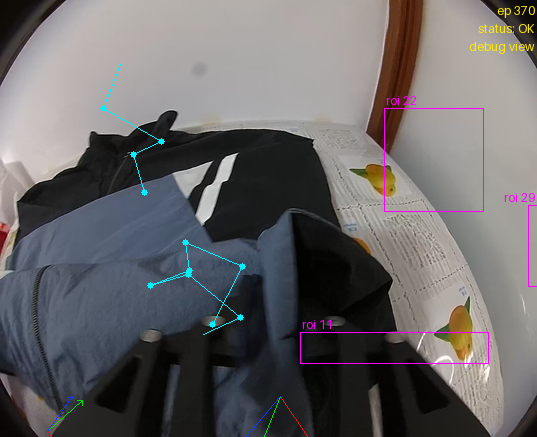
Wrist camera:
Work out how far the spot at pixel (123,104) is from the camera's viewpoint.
Around 291 mm
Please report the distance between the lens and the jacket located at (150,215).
Around 195 mm
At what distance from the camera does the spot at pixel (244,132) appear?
Around 305 mm
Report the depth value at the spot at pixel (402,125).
Around 357 mm
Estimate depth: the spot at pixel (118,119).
Around 309 mm
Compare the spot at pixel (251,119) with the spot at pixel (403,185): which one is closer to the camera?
The spot at pixel (403,185)
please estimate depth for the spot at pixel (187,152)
Around 281 mm
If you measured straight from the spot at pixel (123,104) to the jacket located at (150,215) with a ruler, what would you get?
Around 314 mm
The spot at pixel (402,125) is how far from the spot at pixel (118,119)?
Around 628 mm
